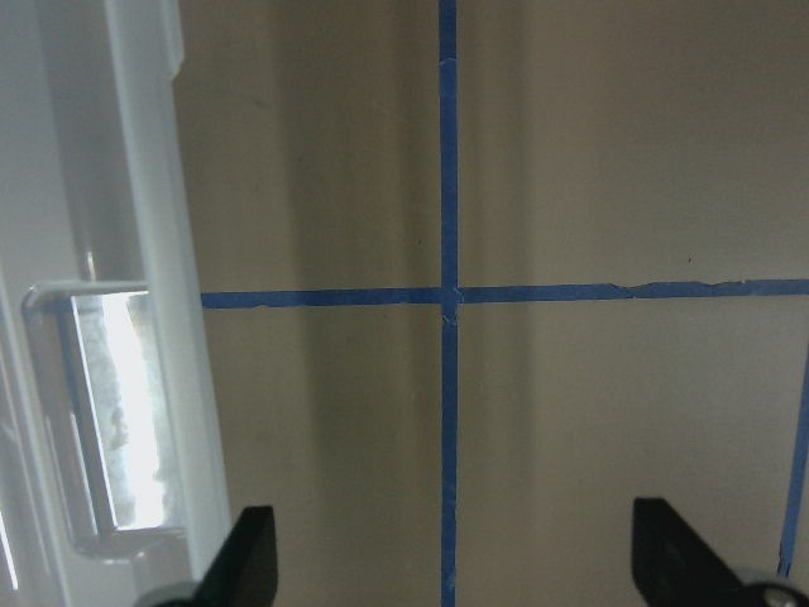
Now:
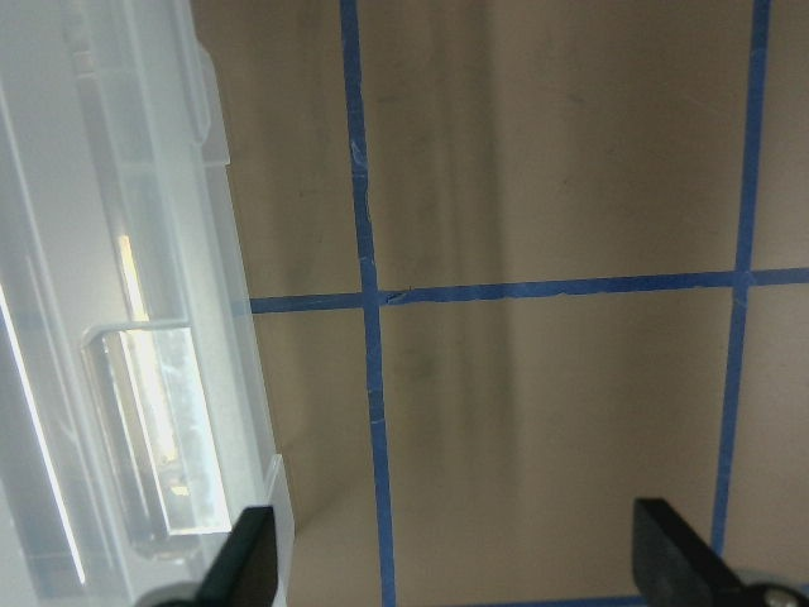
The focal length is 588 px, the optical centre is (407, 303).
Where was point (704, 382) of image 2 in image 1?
[419, 402]
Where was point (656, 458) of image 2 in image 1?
[376, 481]
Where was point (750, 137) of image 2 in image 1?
[445, 149]
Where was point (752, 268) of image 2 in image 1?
[460, 285]
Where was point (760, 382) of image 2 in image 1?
[478, 404]
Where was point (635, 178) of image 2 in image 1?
[328, 188]
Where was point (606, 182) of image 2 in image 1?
[298, 191]
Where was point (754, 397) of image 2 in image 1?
[473, 420]
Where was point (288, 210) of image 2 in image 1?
out of view
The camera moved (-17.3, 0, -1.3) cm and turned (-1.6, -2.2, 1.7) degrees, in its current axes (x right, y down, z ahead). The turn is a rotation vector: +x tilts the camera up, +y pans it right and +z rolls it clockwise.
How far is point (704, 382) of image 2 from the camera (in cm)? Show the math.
Match in image 1: (419, 402)
Lens distortion: small
With the camera's turn undone = (419, 402) rotated by (1.6, 2.2, -1.7) degrees = (444, 385)
Parallax in x = 444 - 704 = -260 px
Pixels from centre = 444 - 407 = 37 px
Depth = (focal length * move right - pixels from centre * move ahead) / parallax = (588 * (-17.3) - 37 * (-1.3)) / (-260) = (-10172.4 - (-48.1)) / (-260) = -10124.3 / (-260) = 38.9 cm
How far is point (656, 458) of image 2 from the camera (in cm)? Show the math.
Match in image 1: (376, 481)
Lens distortion: small
With the camera's turn undone = (376, 481) rotated by (1.6, 2.2, -1.7) degrees = (404, 464)
Parallax in x = 404 - 656 = -252 px
Pixels from centre = 404 - 407 = -3 px
Depth = (focal length * move right - pixels from centre * move ahead) / parallax = (588 * (-17.3) - (-3) * (-1.3)) / (-252) = (-10172.4 - 3.9) / (-252) = -10176.3 / (-252) = 40.4 cm
